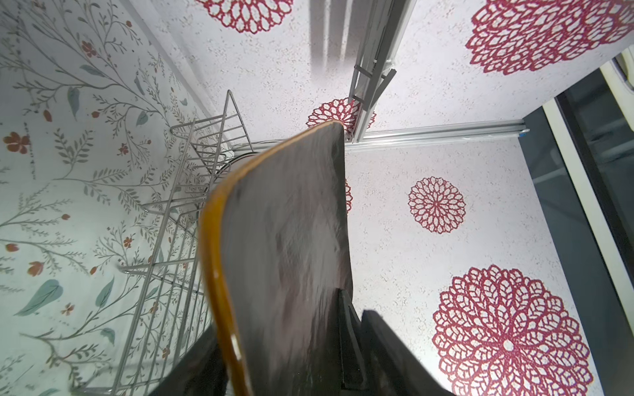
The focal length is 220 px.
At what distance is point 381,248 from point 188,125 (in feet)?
1.978

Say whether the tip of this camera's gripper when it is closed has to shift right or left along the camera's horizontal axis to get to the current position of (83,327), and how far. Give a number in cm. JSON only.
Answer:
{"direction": "left", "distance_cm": 22.0}

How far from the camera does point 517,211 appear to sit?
2.231 feet

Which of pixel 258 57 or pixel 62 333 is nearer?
pixel 62 333

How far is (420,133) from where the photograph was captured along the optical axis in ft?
2.410

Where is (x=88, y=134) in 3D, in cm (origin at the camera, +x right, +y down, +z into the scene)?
(-23.3, -6.5, 24.8)

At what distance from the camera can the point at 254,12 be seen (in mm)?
382

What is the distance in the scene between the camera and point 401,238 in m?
0.686

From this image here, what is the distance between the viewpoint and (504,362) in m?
0.591

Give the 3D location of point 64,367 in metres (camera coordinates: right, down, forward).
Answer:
(-0.220, 0.151, 0.208)

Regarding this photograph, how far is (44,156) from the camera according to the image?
20.4 centimetres

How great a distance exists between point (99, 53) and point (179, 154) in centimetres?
17.6

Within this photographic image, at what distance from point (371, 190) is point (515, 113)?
0.483 m

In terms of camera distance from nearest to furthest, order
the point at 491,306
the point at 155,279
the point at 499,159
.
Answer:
the point at 155,279 < the point at 491,306 < the point at 499,159

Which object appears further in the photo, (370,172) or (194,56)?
(370,172)

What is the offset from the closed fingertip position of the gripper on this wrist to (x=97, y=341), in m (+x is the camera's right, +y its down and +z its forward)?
(-0.218, 0.098, 0.147)

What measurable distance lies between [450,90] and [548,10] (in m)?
0.193

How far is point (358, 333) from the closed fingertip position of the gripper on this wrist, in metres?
0.090

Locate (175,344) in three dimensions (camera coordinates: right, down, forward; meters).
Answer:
(-0.202, 0.229, 0.366)

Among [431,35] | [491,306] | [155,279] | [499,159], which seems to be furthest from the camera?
[499,159]

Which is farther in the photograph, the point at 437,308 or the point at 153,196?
the point at 437,308

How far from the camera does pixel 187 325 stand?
0.400 metres

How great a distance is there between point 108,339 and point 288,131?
616mm

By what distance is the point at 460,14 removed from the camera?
393mm

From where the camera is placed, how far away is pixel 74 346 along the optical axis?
8.59 inches

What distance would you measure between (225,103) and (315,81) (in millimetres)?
236

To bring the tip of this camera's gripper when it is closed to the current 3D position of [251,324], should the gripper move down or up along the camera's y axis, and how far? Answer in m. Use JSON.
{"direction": "up", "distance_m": 0.020}
